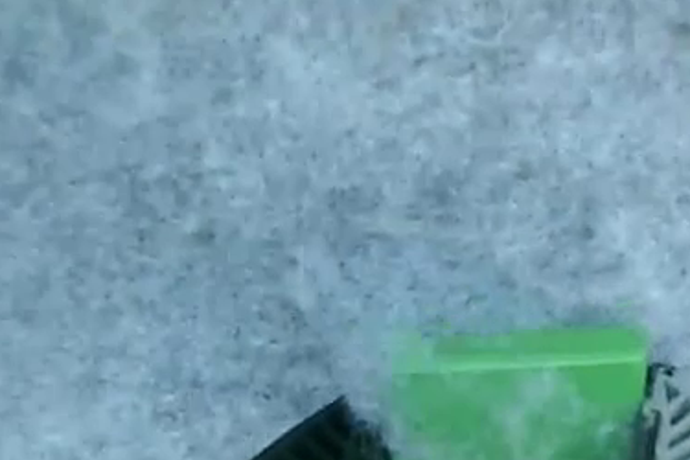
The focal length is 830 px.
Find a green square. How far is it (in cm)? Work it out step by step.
Location: (506, 400)
Endpoints: (396, 451), (628, 451)
Span in the image = 628 - 396 = 232 px
Real span ~ 3.2 cm
Distance = focal length * real span / span in the image = 830 * 3.2 / 232 = 11.4 cm
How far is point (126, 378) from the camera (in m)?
0.116
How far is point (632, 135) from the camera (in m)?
0.101
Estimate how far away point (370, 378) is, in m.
0.116
